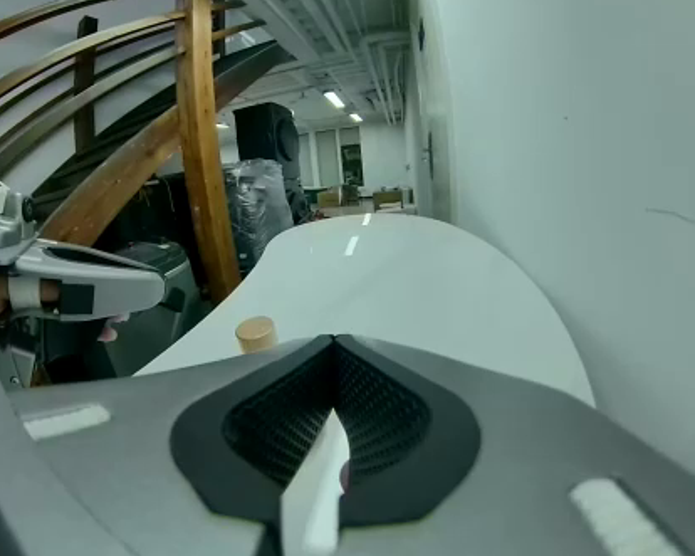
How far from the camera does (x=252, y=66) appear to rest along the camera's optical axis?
142.8 centimetres

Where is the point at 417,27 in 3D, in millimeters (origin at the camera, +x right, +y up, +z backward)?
(477, 1553, -1101)

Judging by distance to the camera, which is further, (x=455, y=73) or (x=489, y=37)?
(x=455, y=73)

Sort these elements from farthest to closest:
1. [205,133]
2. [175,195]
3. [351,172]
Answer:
[351,172]
[175,195]
[205,133]

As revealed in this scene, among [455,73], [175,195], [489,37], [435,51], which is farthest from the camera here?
[175,195]

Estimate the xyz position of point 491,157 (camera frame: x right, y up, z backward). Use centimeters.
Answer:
(33.6, 26.2, -49.7)

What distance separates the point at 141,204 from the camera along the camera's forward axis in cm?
125.3

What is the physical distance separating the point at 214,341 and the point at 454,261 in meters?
0.44

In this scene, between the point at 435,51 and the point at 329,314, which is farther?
the point at 435,51

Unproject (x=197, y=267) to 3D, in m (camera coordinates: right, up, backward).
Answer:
(-0.989, 0.032, -1.549)

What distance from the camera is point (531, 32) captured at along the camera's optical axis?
0.21 meters

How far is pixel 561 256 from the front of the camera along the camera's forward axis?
0.29 meters

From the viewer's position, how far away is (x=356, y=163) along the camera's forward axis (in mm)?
3790

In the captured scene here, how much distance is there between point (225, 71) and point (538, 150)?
180.9 centimetres

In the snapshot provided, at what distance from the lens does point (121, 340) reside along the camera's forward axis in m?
0.76

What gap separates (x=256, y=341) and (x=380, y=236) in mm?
560

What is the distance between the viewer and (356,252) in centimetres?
60.0

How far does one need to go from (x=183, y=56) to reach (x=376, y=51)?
1.99m

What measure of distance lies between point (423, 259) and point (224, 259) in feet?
3.66

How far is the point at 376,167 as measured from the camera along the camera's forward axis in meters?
3.78

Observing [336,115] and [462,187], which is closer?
[462,187]

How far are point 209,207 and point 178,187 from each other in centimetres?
58.9

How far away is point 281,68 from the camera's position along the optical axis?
2.26 metres
